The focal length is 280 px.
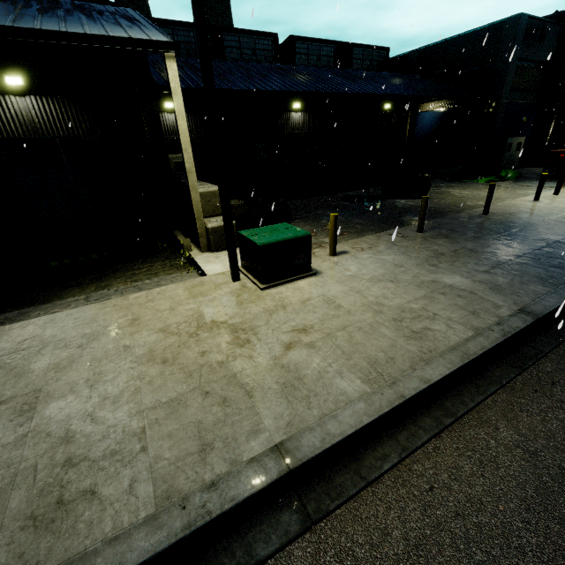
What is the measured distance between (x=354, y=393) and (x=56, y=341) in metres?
5.21

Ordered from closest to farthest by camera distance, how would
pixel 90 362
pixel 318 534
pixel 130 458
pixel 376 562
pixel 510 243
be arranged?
1. pixel 376 562
2. pixel 318 534
3. pixel 130 458
4. pixel 90 362
5. pixel 510 243

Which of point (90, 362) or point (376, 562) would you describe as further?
point (90, 362)

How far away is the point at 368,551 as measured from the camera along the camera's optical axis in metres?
2.47

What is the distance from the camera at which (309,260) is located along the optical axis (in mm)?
6883

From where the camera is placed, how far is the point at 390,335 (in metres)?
4.74

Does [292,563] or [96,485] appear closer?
[292,563]

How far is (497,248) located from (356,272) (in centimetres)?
440

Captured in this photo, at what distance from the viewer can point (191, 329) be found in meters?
5.19

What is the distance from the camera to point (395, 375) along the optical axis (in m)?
3.93

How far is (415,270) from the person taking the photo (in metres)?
6.97

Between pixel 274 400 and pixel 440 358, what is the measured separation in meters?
2.51

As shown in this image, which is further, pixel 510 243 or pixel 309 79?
pixel 309 79

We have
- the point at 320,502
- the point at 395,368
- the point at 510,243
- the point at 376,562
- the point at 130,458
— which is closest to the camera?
the point at 376,562

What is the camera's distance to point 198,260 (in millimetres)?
9039

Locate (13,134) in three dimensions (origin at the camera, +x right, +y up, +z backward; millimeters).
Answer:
(-10140, 5578, -10656)

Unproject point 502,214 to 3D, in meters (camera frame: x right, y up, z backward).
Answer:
(8.70, 2.67, -11.16)

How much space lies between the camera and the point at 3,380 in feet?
14.0

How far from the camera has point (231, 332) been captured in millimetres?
5051

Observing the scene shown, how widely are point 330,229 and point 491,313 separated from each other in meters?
4.17

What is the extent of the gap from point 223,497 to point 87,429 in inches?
77.7

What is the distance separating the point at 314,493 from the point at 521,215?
1290 cm

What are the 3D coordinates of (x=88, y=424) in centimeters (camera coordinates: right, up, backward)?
(-239, -175, -348)
